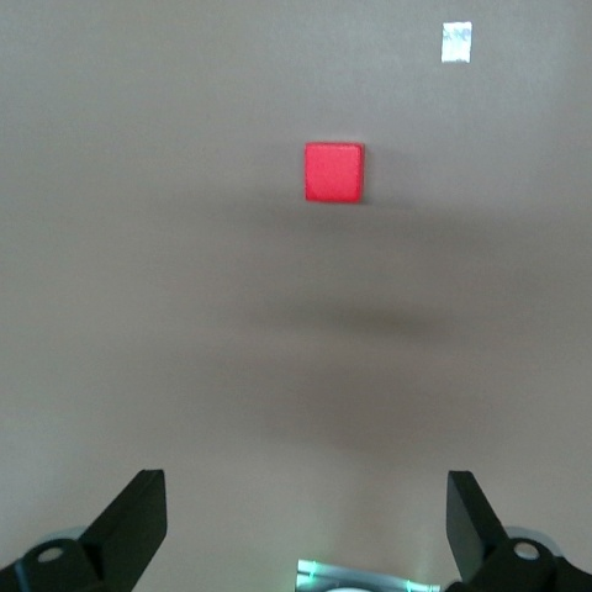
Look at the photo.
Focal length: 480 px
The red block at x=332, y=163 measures 2.0 inches across.
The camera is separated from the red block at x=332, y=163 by 16.3 inches.
